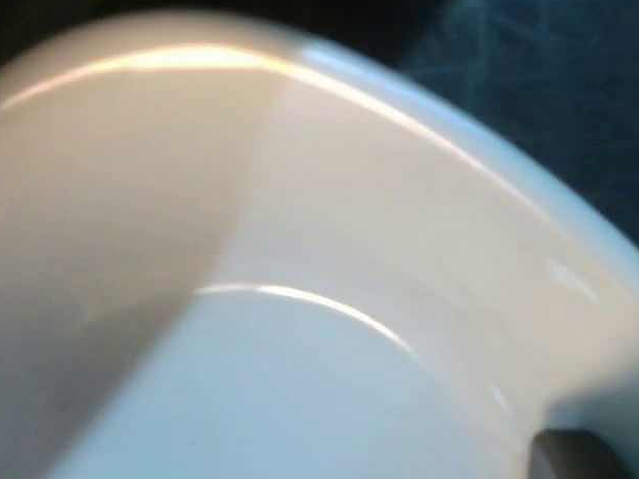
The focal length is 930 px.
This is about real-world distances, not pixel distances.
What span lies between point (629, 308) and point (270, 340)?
0.153 feet

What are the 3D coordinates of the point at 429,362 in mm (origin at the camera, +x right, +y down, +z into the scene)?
(15, 16, 123)

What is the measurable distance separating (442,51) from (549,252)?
0.101 ft

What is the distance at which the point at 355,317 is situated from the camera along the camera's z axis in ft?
0.41

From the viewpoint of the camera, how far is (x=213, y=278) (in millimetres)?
126

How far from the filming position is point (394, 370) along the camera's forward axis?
0.407 feet

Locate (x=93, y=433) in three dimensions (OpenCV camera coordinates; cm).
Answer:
(-3.2, 2.7, 13.0)

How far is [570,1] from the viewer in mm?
119

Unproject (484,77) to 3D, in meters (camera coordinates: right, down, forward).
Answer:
(0.021, -0.021, 0.121)

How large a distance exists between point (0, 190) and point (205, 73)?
0.03 meters

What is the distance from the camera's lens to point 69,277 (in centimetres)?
12.7

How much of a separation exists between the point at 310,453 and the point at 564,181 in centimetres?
5.0

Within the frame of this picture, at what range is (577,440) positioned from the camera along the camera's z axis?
0.364 feet

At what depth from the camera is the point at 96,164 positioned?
12.1 centimetres

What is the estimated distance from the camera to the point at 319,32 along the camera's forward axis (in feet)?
0.41

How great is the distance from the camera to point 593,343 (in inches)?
4.29

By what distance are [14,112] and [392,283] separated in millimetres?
53

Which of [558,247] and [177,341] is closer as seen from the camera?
[558,247]
